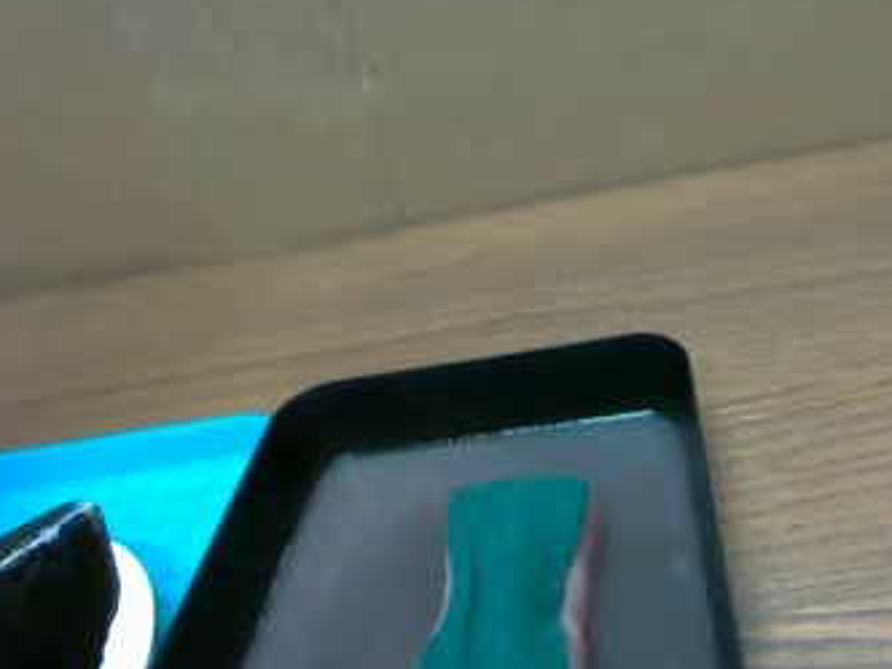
What horizontal-and-vertical displacement aligns the gripper with the black tray at pixel (299, 648) in cm? Digits only. Use signs: + is left and up.
(+8.5, -20.2)

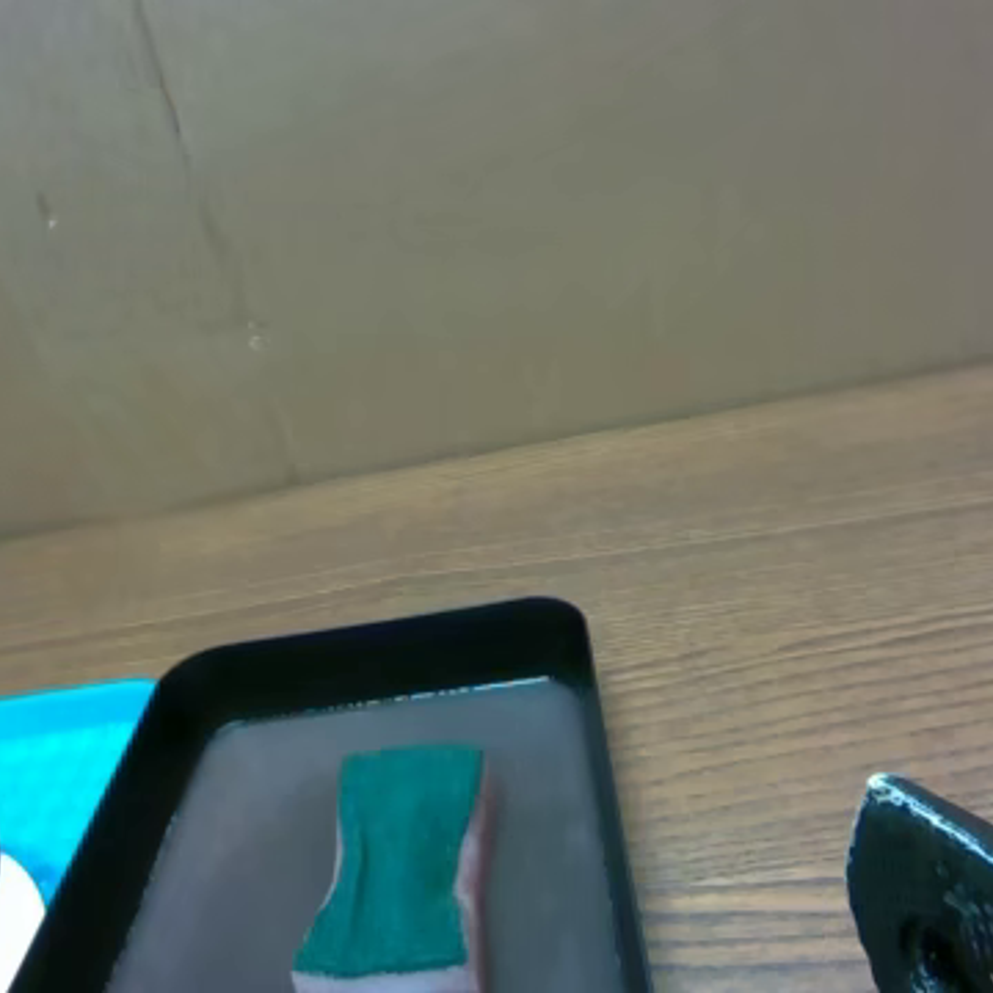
What horizontal-and-vertical displacement aligns the gripper with the black tray at pixel (199, 870) in cm? Digits only. Use signs: + is left and up.
(+8.4, -20.1)

